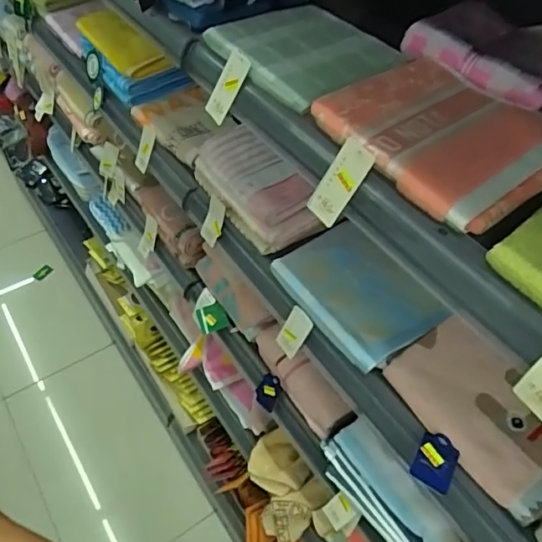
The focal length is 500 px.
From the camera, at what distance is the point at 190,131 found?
0.820 m

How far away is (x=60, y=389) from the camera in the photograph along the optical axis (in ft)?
6.172

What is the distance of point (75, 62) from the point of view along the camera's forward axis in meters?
0.990

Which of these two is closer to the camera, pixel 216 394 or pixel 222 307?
pixel 222 307

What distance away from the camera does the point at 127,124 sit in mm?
871

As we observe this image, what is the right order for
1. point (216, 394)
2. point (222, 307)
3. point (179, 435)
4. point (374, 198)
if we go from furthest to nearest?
1. point (179, 435)
2. point (216, 394)
3. point (222, 307)
4. point (374, 198)

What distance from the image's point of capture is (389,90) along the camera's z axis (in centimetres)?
49.7

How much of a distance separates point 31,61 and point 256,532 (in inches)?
50.60

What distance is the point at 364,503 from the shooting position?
0.738 meters

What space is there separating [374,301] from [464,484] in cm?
22.7

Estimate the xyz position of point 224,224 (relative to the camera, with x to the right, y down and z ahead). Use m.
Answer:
(-0.072, -0.069, 0.740)

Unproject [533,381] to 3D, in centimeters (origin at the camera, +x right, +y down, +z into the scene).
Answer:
(18.3, 7.7, 38.0)

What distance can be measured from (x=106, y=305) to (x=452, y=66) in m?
1.364

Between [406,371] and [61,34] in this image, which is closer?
[406,371]

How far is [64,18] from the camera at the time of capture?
96.8cm

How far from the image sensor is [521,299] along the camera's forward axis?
15.40 inches

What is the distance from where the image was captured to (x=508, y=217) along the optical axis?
0.427m

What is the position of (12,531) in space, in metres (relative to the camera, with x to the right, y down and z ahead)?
(-0.176, 0.176, 0.335)

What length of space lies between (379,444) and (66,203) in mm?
1526

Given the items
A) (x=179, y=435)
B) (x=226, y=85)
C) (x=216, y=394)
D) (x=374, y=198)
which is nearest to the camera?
(x=374, y=198)

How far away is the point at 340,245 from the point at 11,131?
1.844 metres

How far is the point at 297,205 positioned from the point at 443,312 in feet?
0.742

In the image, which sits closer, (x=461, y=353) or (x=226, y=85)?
(x=226, y=85)
